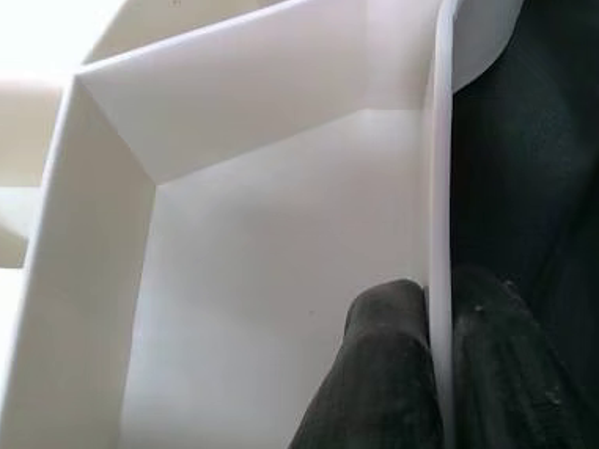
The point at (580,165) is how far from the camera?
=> 13.6 cm or so.
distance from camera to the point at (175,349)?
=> Approximately 12.9 cm.
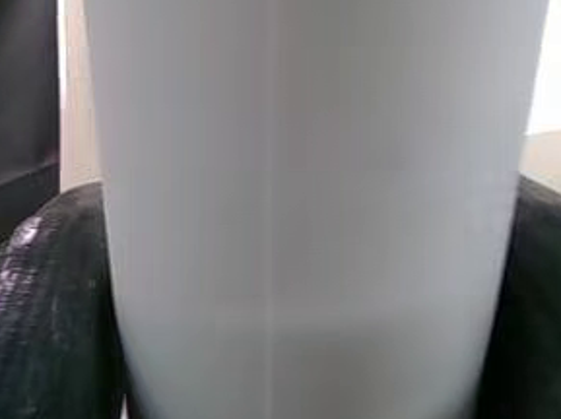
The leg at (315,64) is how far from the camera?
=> 5.3 cm or so.
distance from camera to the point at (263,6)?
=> Approximately 5.2 cm.
